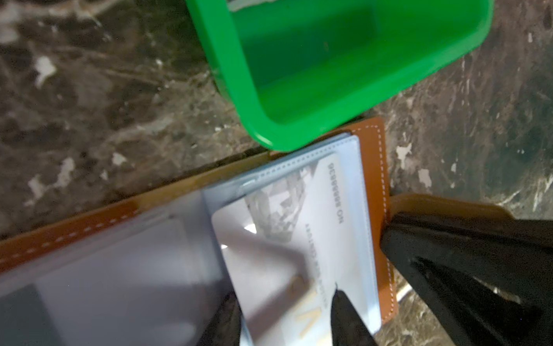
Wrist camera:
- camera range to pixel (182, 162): 9 centimeters
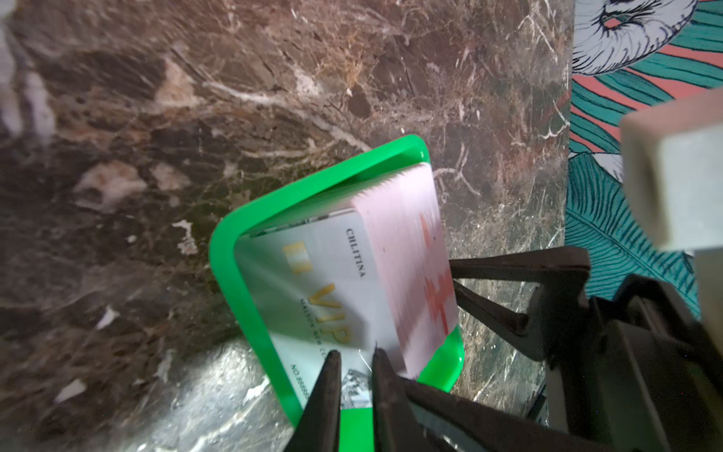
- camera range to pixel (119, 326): 8 centimeters
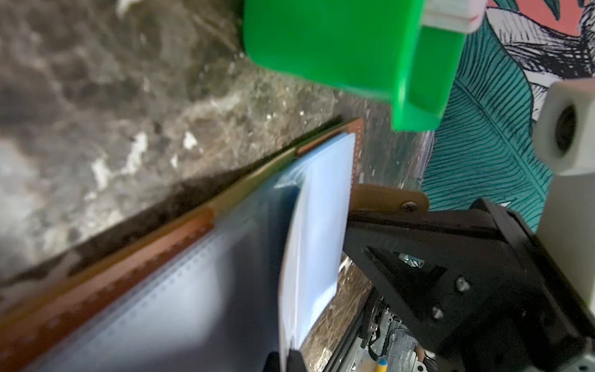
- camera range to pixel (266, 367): 8 centimeters
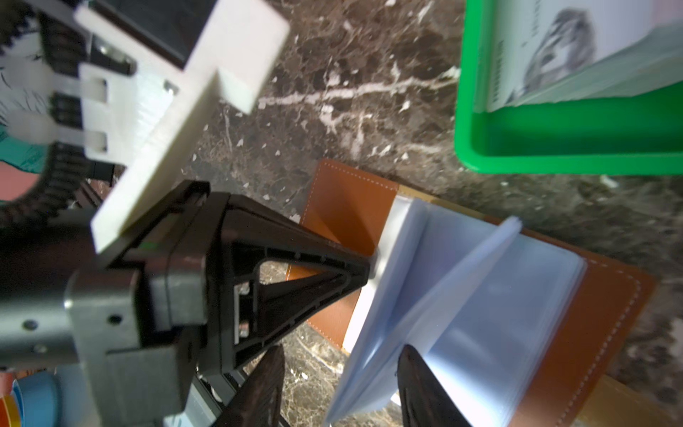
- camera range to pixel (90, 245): 8 centimeters
